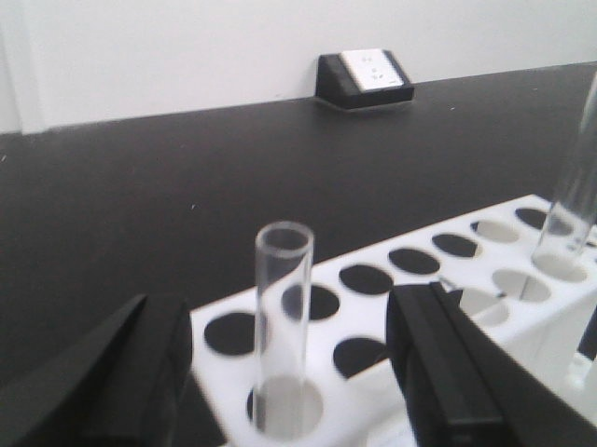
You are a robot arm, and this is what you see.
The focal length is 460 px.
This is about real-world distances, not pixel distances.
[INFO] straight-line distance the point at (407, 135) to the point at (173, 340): 23.6 inches
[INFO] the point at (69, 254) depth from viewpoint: 14.5 inches
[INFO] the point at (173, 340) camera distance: 3.9 inches
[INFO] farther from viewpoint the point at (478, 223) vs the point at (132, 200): the point at (132, 200)
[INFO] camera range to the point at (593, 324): 13.0 inches
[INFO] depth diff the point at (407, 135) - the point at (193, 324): 19.0 inches
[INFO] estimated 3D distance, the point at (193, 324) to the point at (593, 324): 11.9 inches
